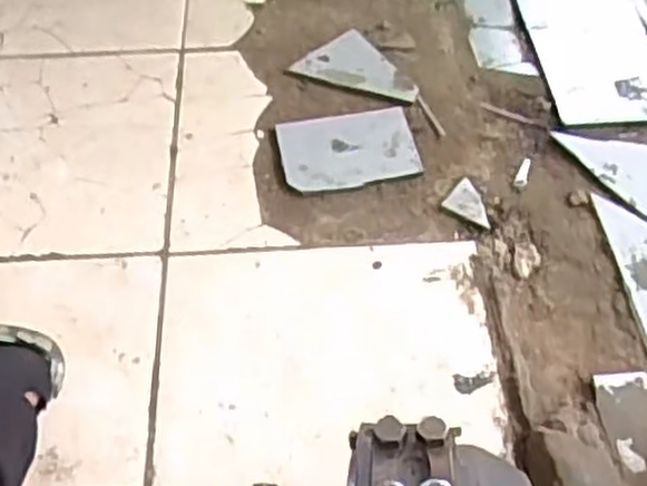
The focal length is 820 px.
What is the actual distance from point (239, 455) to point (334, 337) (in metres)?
0.174

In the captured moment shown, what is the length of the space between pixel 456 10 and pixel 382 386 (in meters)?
0.694

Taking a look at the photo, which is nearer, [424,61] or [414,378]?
[414,378]

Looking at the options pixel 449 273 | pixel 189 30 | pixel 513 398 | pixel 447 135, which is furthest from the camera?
pixel 189 30

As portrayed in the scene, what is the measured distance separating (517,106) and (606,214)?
228mm

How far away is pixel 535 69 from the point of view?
123.7 centimetres

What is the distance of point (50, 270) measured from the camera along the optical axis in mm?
1038

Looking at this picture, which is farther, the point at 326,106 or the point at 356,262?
the point at 326,106

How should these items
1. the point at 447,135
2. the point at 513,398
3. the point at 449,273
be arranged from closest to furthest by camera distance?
the point at 513,398, the point at 449,273, the point at 447,135

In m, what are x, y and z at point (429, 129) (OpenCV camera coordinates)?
(0.150, -0.160, 1.161)

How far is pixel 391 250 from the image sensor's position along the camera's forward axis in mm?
1038

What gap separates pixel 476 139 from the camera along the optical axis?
3.789 ft

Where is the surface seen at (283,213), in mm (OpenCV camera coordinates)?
(-53, -39, 1082)

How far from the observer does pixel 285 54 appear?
125.5 centimetres

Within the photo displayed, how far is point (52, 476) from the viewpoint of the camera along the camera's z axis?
34.26 inches

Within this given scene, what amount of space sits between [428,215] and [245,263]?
0.814 feet

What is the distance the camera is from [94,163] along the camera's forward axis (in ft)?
3.701

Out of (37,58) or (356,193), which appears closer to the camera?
(356,193)

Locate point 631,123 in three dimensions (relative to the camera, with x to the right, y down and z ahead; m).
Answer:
(0.439, -0.170, 1.160)

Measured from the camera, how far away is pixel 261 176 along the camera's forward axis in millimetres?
1118

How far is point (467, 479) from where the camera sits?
479 millimetres

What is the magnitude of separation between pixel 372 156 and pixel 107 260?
1.243ft

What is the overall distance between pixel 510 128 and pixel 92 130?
596 millimetres
